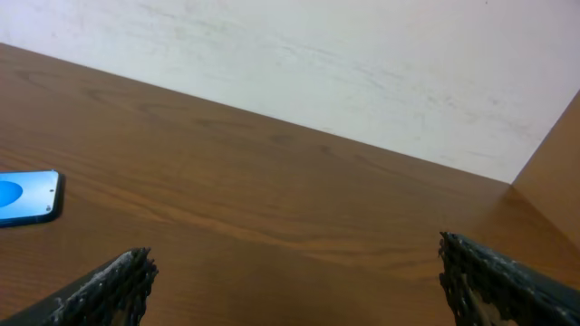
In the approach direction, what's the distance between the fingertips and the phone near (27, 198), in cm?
about 16.0cm
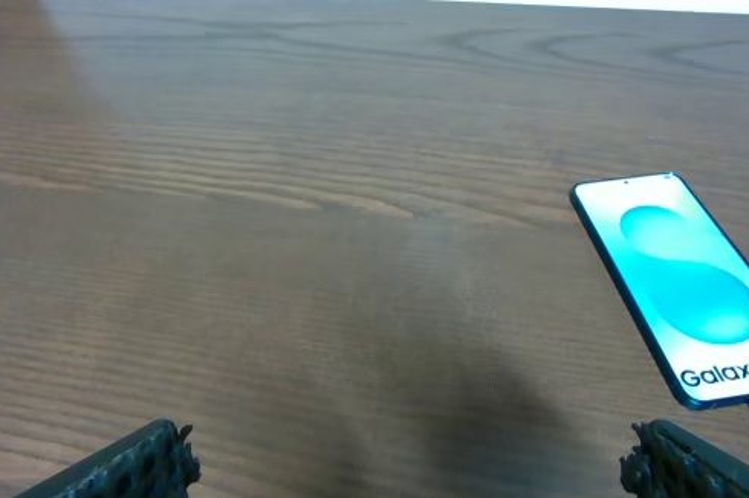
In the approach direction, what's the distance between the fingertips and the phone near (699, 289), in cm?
about 16.4cm
